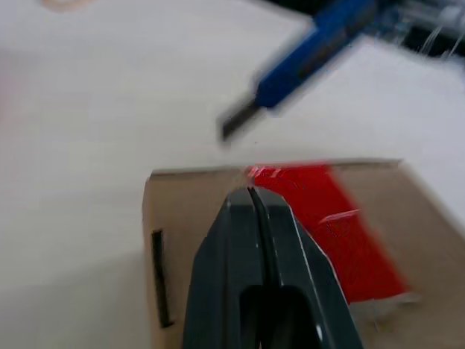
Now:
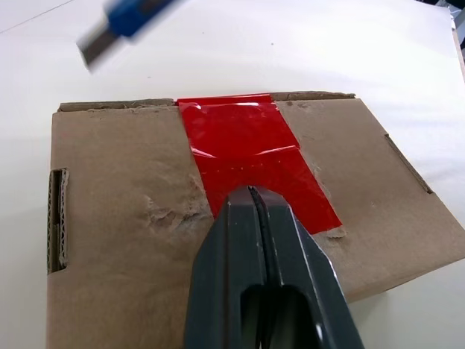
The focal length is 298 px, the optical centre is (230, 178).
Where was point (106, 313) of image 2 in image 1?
out of view
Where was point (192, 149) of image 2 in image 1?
hidden
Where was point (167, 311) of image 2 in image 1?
out of view
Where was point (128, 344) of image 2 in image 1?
out of view
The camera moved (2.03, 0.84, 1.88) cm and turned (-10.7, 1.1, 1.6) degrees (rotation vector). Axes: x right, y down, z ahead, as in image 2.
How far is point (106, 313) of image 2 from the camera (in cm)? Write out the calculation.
In image 1: out of view, so can't triangulate
Depth by eye ≈ 7.8 cm
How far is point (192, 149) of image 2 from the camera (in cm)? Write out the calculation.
In image 1: hidden, so can't triangulate
Depth by eye ≈ 11.8 cm
